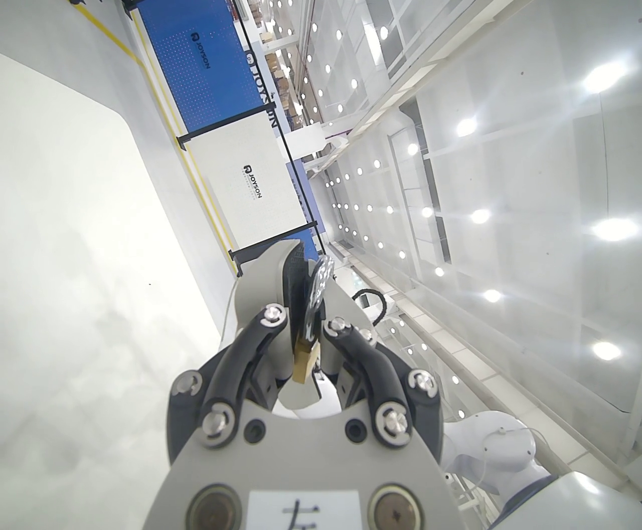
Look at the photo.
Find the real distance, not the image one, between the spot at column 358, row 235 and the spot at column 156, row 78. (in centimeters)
877.7 cm.

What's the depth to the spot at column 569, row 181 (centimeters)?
417.1 cm.

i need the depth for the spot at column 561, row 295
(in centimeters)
491.8 cm.

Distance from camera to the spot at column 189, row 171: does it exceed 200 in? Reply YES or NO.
NO.

